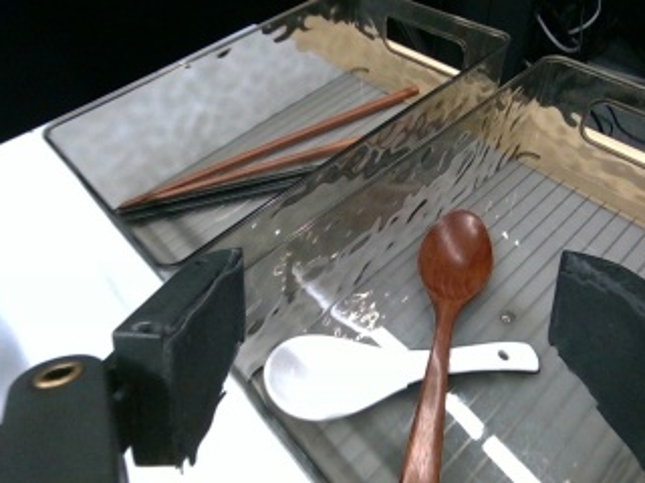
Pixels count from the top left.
> Compute the depth of the wooden spoon located at (452, 262) in camera coordinates.
a. 242 millimetres
b. 115 millimetres
a. 242 millimetres
> How far are the wooden spoon located at (452, 262) and the white spoon located at (331, 379) from each other?
a. 93 millimetres
b. 54 millimetres
c. 32 millimetres
d. 18 millimetres
a. 93 millimetres
> Who's closer to the camera, the spot at pixel (325, 216) or the spot at pixel (93, 270)?
a. the spot at pixel (93, 270)
b. the spot at pixel (325, 216)
b. the spot at pixel (325, 216)
> distance camera the spot at pixel (180, 93)
a. 317 millimetres
b. 70 millimetres
c. 149 millimetres
a. 317 millimetres
> Quick check: how far is the spot at pixel (75, 282) from the spot at pixel (267, 427)?
a. 36 millimetres
b. 77 millimetres
c. 166 millimetres
d. 17 millimetres
c. 166 millimetres
> what is distance of the white spoon located at (331, 379) to the camera
a. 129 millimetres
b. 78 millimetres
c. 48 millimetres
d. 214 millimetres
d. 214 millimetres
> Estimate the camera's range to the spot at pixel (267, 427).
a. 217 millimetres
b. 438 millimetres
a. 217 millimetres
